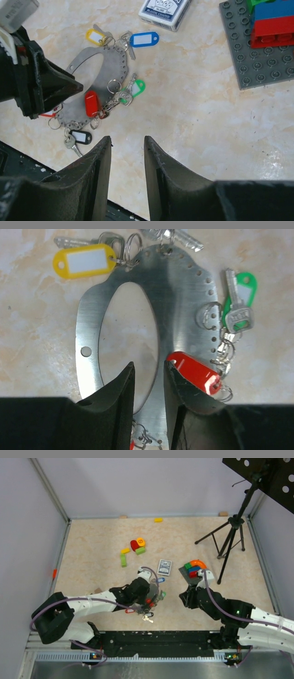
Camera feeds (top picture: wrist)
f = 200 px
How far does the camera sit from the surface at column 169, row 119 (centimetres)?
around 29.2 cm
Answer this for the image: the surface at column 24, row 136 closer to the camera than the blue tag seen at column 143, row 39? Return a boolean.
false
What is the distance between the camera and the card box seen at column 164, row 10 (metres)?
around 0.300 m
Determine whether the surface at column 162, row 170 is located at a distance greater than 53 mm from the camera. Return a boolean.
true
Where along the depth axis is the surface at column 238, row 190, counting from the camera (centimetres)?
around 3.4 cm
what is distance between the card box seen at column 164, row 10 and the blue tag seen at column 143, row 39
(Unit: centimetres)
around 5.2 cm
